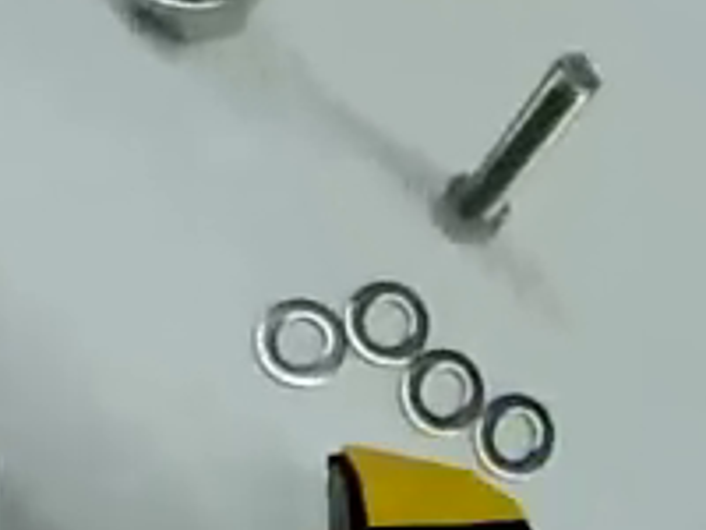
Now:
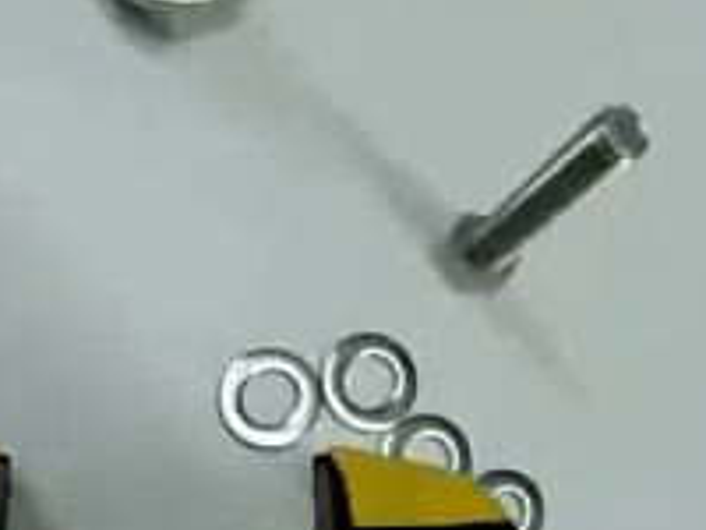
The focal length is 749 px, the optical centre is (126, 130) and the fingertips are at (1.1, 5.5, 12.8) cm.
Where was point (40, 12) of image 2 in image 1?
[67, 25]
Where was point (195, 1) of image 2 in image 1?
[206, 7]
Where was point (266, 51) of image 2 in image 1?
[271, 49]
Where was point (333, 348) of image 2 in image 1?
[352, 296]
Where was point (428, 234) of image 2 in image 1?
[427, 197]
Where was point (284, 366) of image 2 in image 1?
[311, 314]
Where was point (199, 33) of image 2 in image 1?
[210, 37]
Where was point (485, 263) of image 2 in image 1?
[477, 213]
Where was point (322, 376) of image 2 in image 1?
[344, 321]
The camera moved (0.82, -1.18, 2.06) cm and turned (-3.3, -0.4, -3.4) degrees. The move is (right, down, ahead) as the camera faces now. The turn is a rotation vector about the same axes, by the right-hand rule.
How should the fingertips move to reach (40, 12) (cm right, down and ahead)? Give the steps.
Match in image 1: (67, 25)
Lens distortion: small
Without the rotation = (67, 25) rotated by (3.3, 0.4, 3.4) degrees = (79, -23)
Disparity in x = 79 − 40 = 39 px
Pixels from centre = 79 − 126 = -47 px
Depth = (focal length × move right − pixels from centre × move ahead) / disparity = (749 × 0.82 − (-47) × 2.06) / 39 = (614.18 − (-96.82)) / 39 = 711 / 39 = 18.2 cm
Right of the camera = (x − centre x) × depth / focal length = (40 − 126) × 18.2 / 749 = -2.1 cm
Down from the camera = (y − centre y) × depth / focal length = (12 − 130) × 18.2 / 749 = -2.9 cm
From the fingertips = (right, down, depth) − fingertips = (-2.1, -2.9, 18.2) − (1.1, 5.5, 12.8) = (-3.2, -8.4, 5.4) cm
If I closed now, would that point be between the fingertips? no
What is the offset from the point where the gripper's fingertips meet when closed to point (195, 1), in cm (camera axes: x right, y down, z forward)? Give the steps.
Match in image 1: (206, 7)
Lens distortion: small
Without the rotation = (206, 7) rotated by (3.3, 0.4, 3.4) degrees = (221, -33)
Disparity in y = -33 − 1 = -34 px
Pixels from centre = -33 − 130 = -163 px
Depth = (focal length × move down − pixels from centre × move ahead) / disparity = (749 × (-1.18) − (-163) × 2.06) / (-34) = (-883.82 − (-335.78)) / (-34) = -548.04 / (-34) = 16.1 cm
Right of the camera = (x − centre x) × depth / focal length = (195 − 126) × 16.1 / 749 = 1.5 cm
Down from the camera = (y − centre y) × depth / focal length = (1 − 130) × 16.1 / 749 = -2.8 cm
From the fingertips = (right, down, depth) − fingertips = (1.5, -2.8, 16.1) − (1.1, 5.5, 12.8) = (0.4, -8.3, 3.3) cm
If I closed now, would that point be between the fingertips? no
